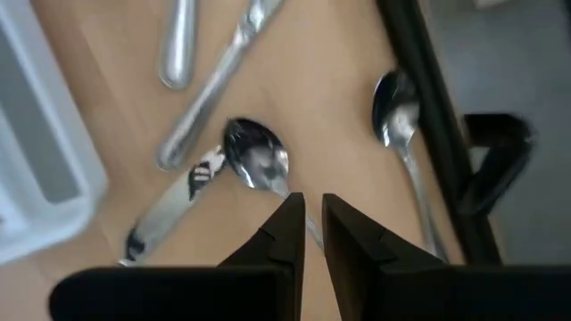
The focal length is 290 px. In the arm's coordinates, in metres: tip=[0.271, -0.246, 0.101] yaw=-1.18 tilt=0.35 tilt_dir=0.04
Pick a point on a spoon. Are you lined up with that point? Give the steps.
Spoon: pixel (257, 164)
Where the gripper would land: (280, 182)
Offset right in the picture ≈ -0.016 m
Offset up in the picture ≈ 0.013 m
Picture right, in the arm's axes = (cos(yaw), sin(yaw)) = (cos(-1.18), sin(-1.18)) = (0.381, -0.925)
Picture up, in the arm's axes = (-sin(yaw), cos(yaw)) = (0.925, 0.381)
Move = offset right × picture right + offset up × picture up = -0.016 × (0.381, -0.925) + 0.013 × (0.925, 0.381) = (0.006, 0.020) m
Goal = tip + move = (0.271, -0.246) + (0.006, 0.020) = (0.277, -0.226) m
Length of the move = √(0.006² + 0.020²) = 0.021 m
Lined up (within 0.02 m)? 0.021 ≥ 0.02, so no
